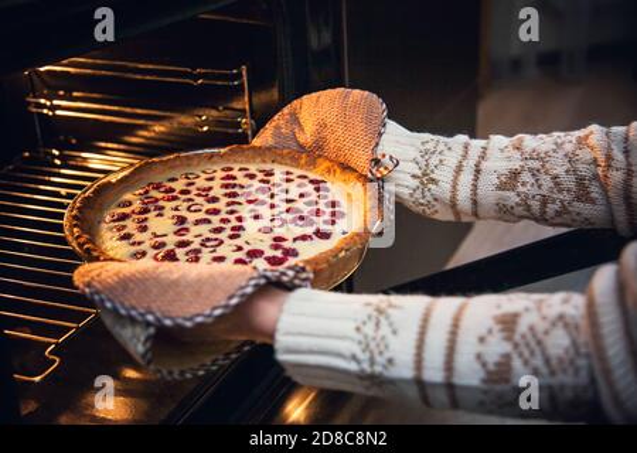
sensor-to-quilted oven glove at (176, 307) distance (centimetres): 87.5
farther object (point (632, 358) | the round pie dish at (208, 169)): round pie dish at (208, 169)
the pie crust at (237, 155) distance to camera (centimetres): 121.2
point-to-point distance the pie crust at (237, 155)–the round pie dish at (208, 169) (centimetres): 3.5
far object point (162, 269) vs point (62, 377): point (62, 377)
